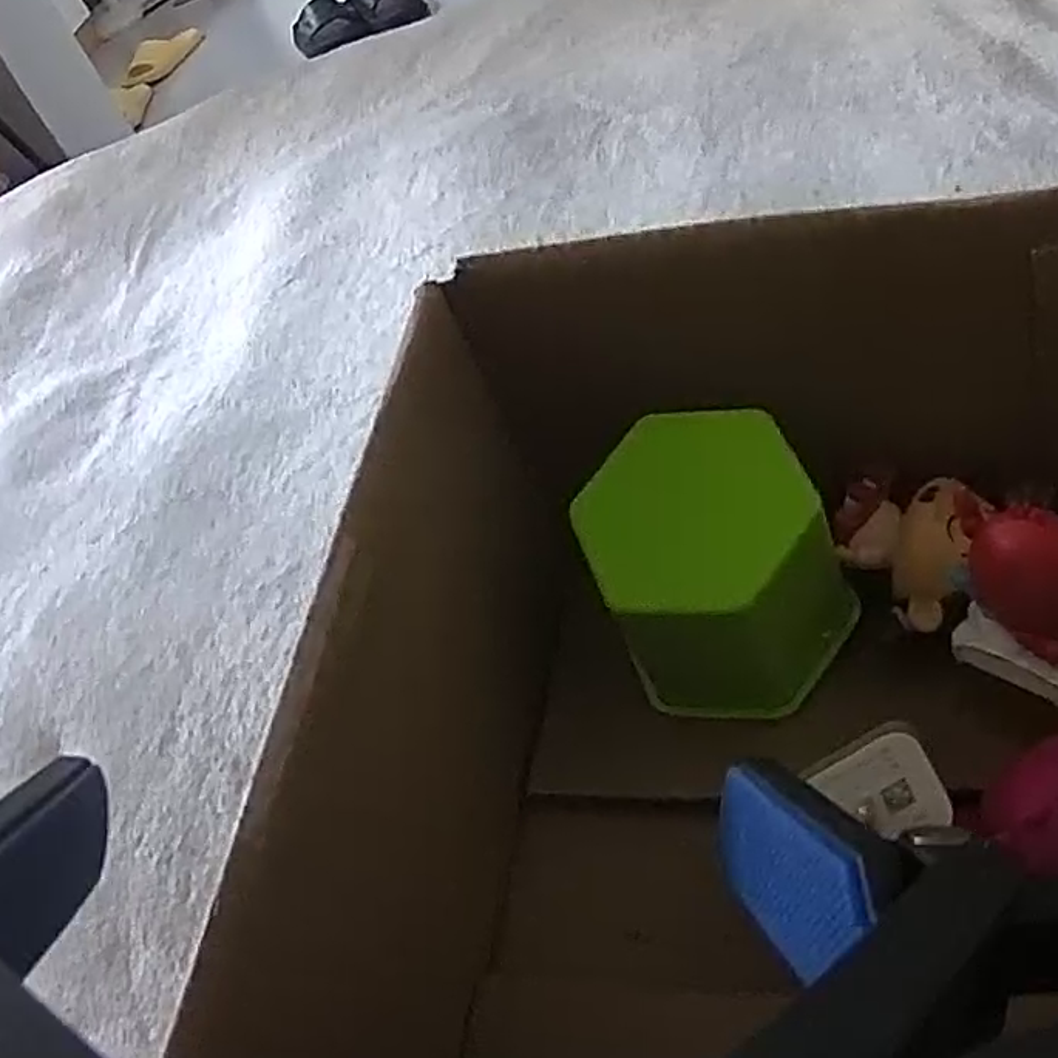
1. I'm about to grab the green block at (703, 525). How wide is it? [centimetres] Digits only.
4.1
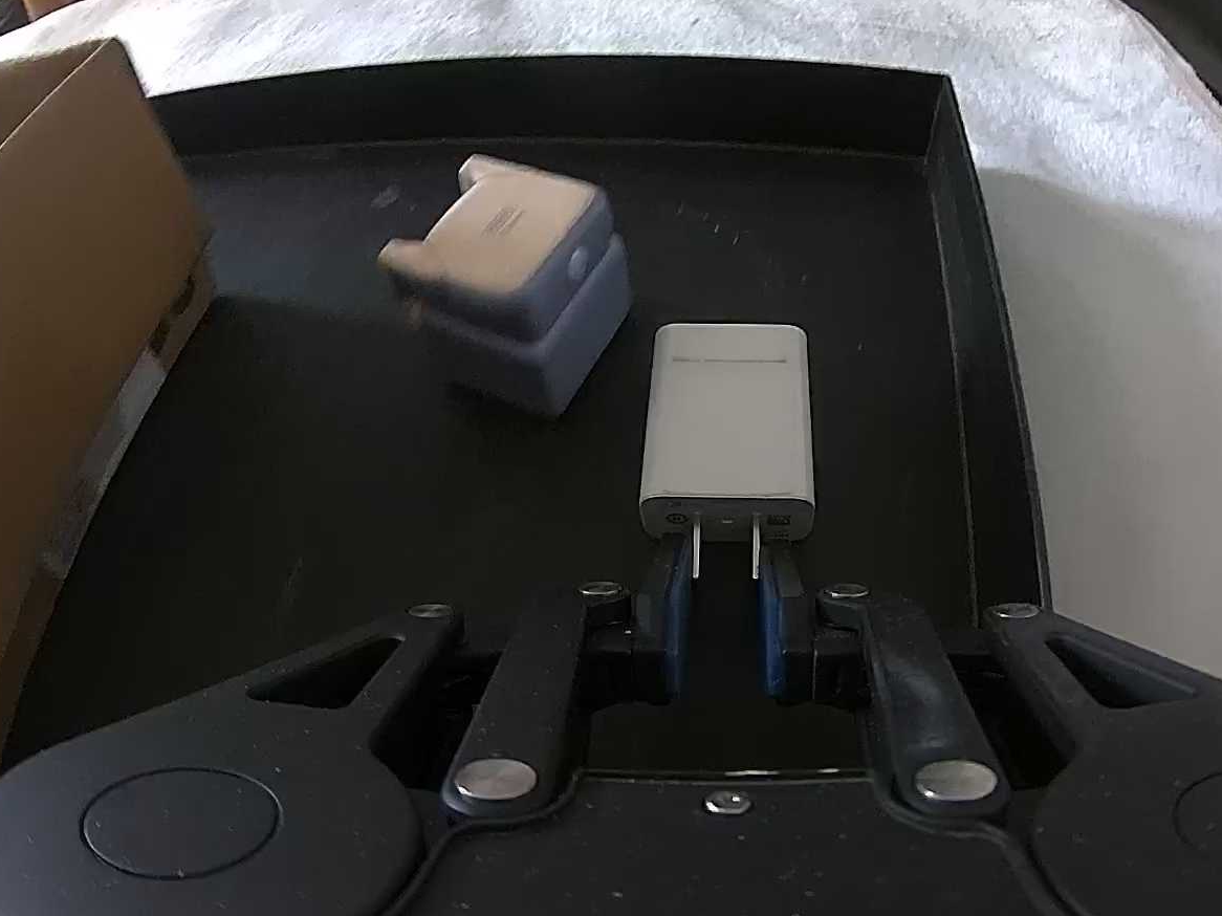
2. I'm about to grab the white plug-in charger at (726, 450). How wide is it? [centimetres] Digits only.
2.7
